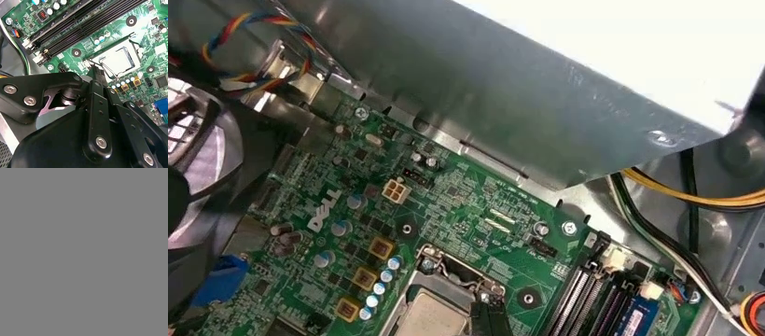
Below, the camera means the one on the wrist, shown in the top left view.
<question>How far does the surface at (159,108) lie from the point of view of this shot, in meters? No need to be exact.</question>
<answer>0.22 meters.</answer>
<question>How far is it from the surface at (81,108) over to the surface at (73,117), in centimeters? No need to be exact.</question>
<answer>2 centimeters.</answer>
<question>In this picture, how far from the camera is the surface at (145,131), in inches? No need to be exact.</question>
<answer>4 inches.</answer>
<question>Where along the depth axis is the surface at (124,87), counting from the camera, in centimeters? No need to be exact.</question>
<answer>21 centimeters.</answer>
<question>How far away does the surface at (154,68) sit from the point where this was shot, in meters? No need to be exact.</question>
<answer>0.19 meters.</answer>
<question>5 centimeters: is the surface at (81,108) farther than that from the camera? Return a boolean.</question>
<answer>True</answer>
